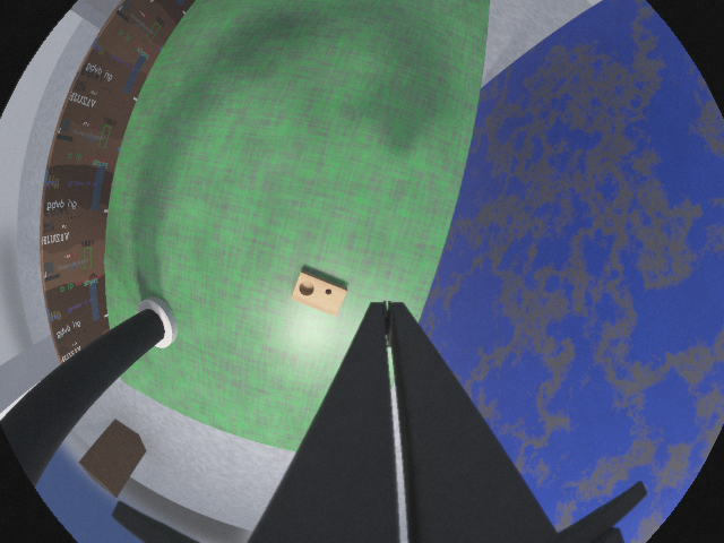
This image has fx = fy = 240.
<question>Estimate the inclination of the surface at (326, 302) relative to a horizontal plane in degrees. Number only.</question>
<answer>0</answer>
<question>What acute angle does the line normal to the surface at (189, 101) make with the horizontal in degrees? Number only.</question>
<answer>90</answer>
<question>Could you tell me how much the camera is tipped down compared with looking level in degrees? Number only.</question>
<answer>77</answer>
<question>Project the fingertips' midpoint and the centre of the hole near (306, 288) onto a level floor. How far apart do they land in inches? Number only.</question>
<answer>3.2</answer>
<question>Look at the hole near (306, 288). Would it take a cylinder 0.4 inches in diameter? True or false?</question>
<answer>True</answer>
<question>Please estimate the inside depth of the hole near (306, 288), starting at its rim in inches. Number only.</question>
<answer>0.6</answer>
